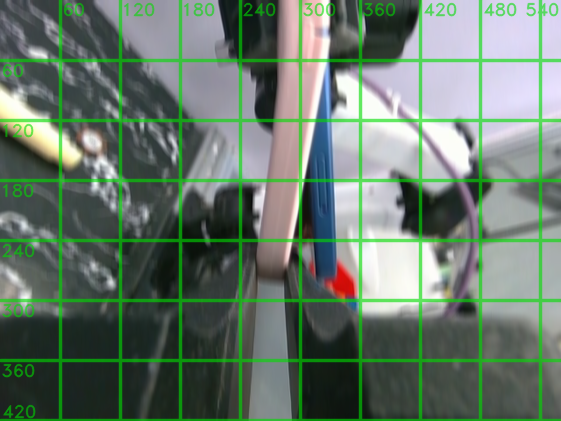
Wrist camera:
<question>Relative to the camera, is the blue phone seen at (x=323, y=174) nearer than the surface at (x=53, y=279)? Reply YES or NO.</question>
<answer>YES</answer>
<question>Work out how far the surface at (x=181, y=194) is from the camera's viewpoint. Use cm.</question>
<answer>58.4</answer>
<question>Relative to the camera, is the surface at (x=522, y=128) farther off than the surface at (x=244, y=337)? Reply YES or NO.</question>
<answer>YES</answer>
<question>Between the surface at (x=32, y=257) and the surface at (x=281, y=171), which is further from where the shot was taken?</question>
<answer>surface at (x=32, y=257)</answer>
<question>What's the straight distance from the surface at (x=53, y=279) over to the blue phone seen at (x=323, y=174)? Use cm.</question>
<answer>35.2</answer>
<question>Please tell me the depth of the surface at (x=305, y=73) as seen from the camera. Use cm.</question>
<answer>9.6</answer>
